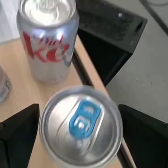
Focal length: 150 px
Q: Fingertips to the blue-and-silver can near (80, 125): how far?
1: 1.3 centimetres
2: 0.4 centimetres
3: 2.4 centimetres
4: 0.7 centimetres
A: 3: 2.4 centimetres
